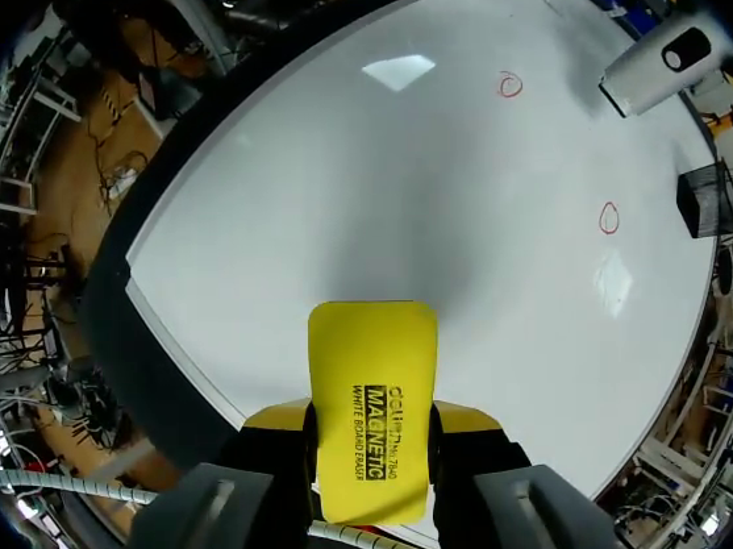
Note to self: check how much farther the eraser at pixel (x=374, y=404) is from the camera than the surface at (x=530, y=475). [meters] 0.04
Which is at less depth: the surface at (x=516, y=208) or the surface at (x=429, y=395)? surface at (x=429, y=395)
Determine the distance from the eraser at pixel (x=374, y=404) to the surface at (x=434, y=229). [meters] 0.13
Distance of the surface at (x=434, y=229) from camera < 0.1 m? No
